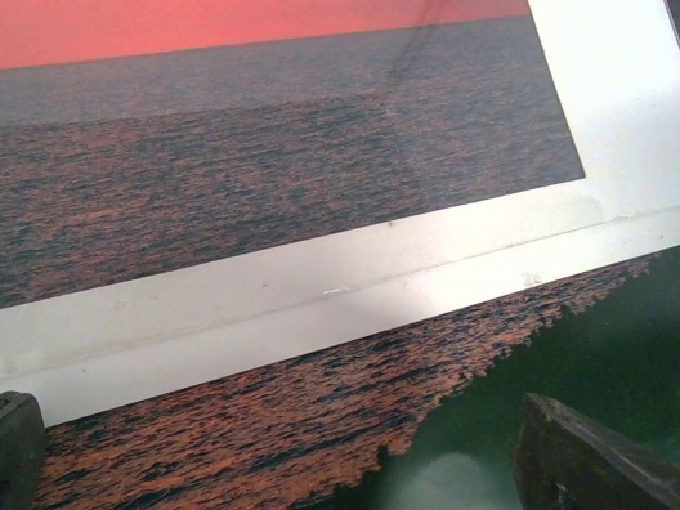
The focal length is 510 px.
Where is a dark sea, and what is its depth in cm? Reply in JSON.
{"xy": [22, 186], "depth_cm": 11.0}
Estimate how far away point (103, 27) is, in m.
0.120
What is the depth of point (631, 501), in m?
0.064
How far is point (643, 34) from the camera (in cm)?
16.0
